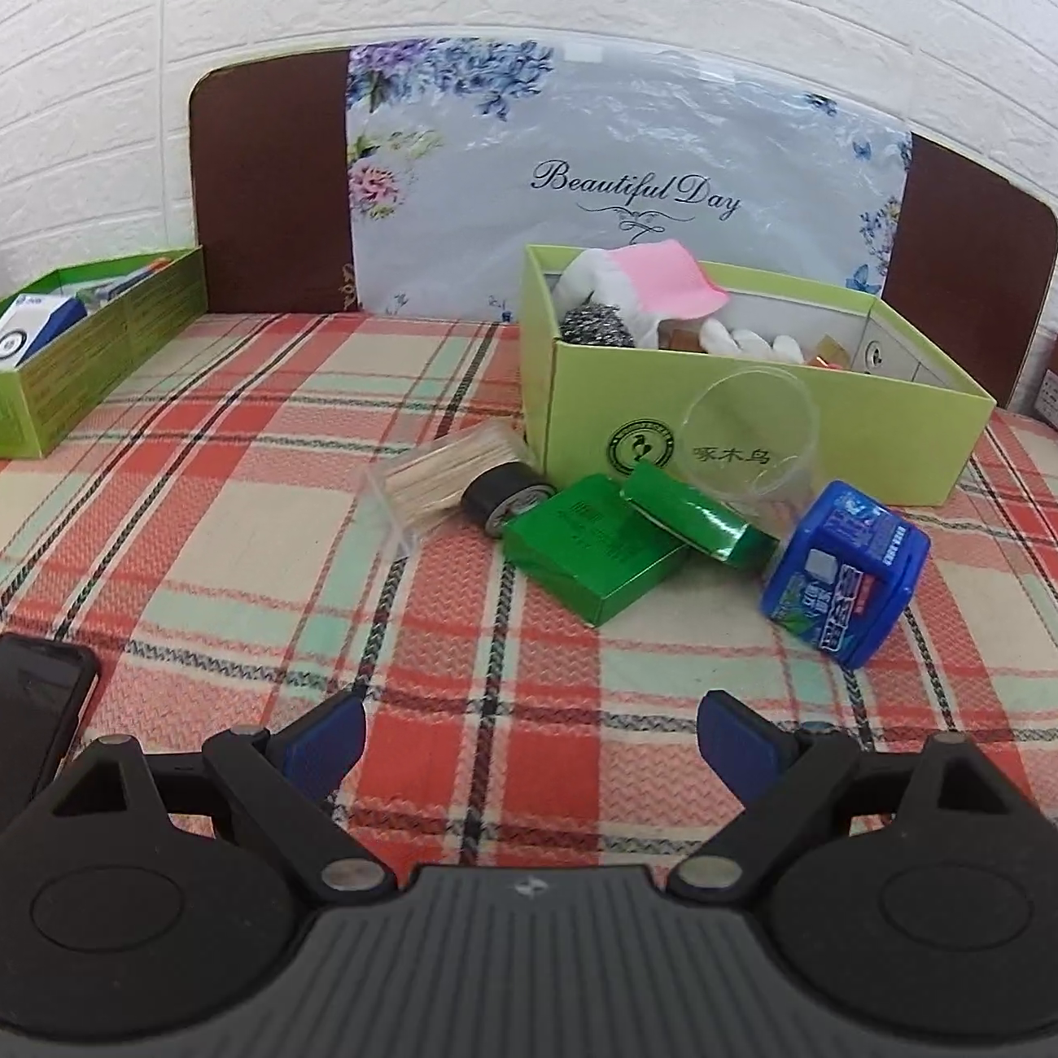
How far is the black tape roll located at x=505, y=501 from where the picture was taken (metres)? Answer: 0.271 metres.
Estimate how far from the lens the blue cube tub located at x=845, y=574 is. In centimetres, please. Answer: 21.7 centimetres.
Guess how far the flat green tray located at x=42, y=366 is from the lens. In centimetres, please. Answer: 29.0 centimetres.
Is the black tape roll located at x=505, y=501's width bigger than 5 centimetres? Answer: No.
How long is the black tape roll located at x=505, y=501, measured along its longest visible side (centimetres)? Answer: 3.8 centimetres.
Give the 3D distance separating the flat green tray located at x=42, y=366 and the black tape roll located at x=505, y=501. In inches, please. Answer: 12.9 inches.
